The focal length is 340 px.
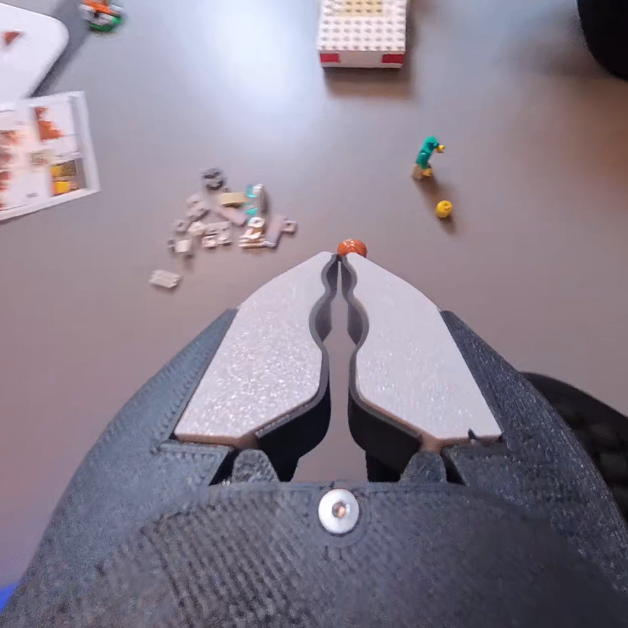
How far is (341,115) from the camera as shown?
24.8cm

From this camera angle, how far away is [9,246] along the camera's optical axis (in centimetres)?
25.8

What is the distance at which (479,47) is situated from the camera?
0.243 m

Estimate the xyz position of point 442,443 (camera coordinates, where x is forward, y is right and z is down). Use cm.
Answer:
(6.4, 2.4, 2.4)

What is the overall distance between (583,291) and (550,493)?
210mm

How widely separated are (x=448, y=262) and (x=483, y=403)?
0.170 meters

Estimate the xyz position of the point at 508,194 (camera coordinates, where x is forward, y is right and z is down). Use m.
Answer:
(0.223, 0.140, -0.086)

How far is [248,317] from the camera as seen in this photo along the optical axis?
9.5cm

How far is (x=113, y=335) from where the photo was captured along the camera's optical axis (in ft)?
0.782

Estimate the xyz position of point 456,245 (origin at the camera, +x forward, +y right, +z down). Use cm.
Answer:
(22.2, 9.9, -4.8)

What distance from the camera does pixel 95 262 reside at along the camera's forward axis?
249 millimetres

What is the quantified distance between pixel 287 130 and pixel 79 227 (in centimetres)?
16.8

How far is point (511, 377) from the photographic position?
7.5cm

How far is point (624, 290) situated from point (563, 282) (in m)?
0.039

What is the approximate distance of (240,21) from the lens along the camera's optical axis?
0.272 metres

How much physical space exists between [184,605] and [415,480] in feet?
0.117

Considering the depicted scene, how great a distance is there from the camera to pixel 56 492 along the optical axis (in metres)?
0.226

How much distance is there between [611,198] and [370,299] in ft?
0.778
